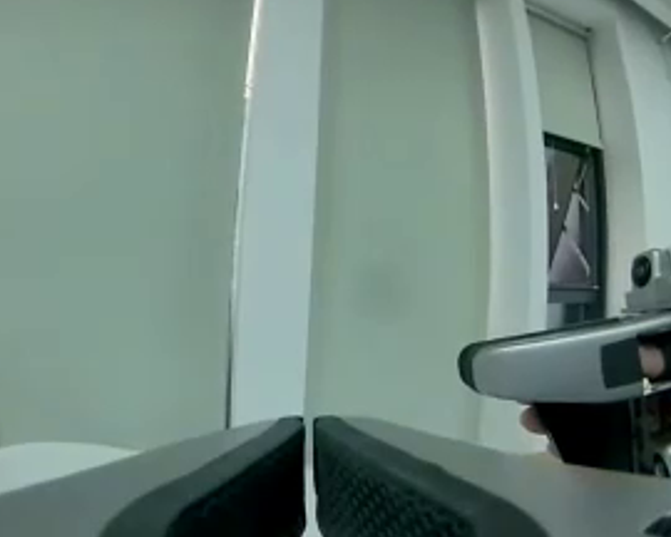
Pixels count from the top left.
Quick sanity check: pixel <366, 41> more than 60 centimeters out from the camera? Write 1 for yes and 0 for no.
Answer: 1
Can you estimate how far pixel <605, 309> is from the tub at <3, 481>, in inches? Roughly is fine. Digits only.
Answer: 98
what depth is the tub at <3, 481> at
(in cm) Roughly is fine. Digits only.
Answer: 59
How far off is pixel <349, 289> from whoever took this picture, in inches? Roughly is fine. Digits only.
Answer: 50
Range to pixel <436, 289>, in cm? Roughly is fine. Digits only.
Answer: 138
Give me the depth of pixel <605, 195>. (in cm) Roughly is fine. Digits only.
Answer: 180
